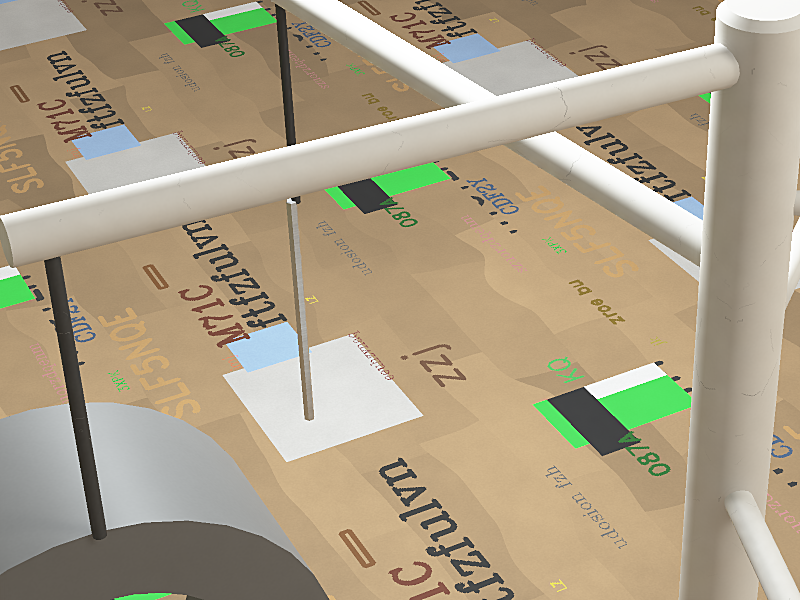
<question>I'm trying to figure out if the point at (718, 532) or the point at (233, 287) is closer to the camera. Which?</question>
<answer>point at (718, 532)</answer>
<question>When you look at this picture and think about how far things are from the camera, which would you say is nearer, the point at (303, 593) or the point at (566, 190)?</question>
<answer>point at (303, 593)</answer>
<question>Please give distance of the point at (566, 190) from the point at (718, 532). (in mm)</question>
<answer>406</answer>
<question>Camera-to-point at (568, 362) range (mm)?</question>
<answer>727</answer>
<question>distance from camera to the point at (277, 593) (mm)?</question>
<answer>405</answer>
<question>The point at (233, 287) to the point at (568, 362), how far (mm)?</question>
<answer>154</answer>
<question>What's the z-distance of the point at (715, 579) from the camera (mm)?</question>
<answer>459</answer>
